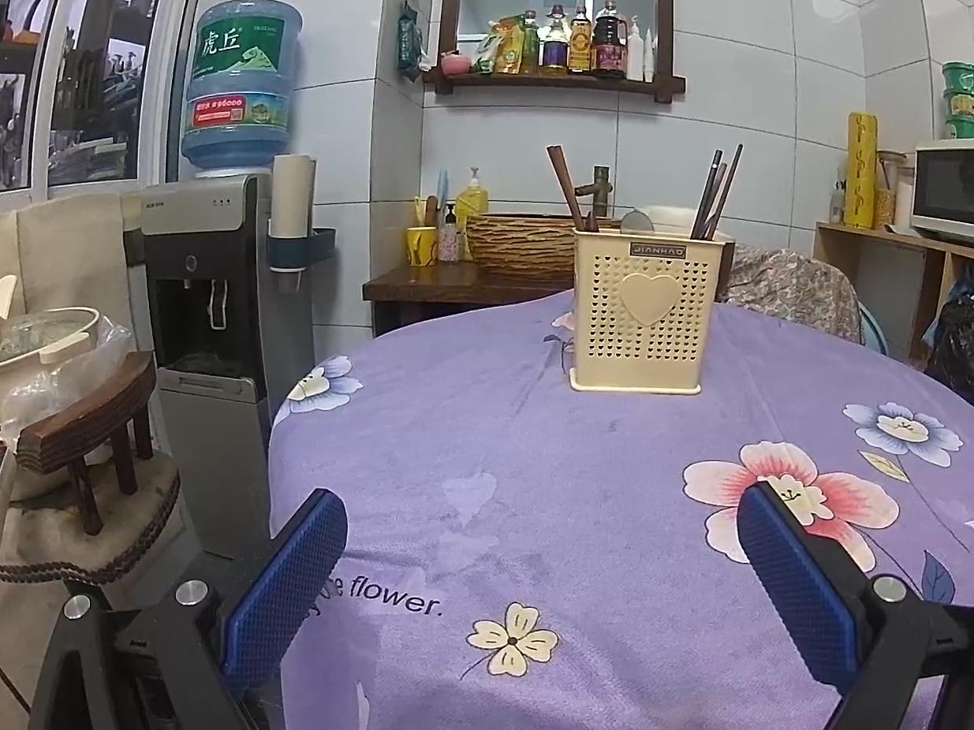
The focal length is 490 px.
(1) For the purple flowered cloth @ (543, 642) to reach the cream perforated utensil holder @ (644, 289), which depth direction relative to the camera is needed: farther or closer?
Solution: farther
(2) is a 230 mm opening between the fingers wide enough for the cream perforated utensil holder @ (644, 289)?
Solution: yes
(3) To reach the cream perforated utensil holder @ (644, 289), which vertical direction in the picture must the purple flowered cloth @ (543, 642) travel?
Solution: up
